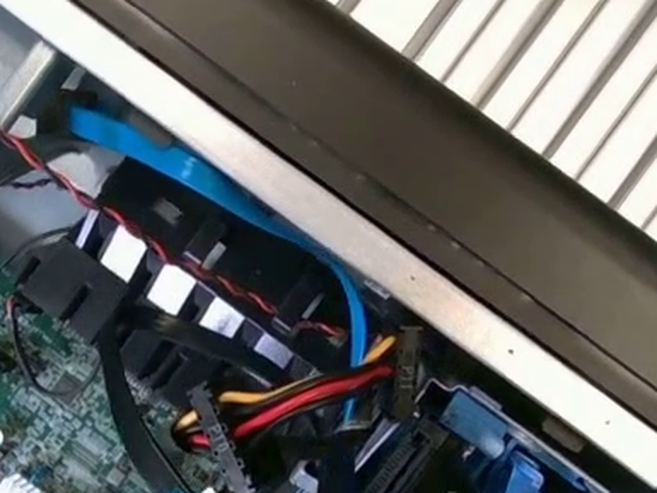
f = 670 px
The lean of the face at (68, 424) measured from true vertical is 89°.
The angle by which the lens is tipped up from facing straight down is 4°.
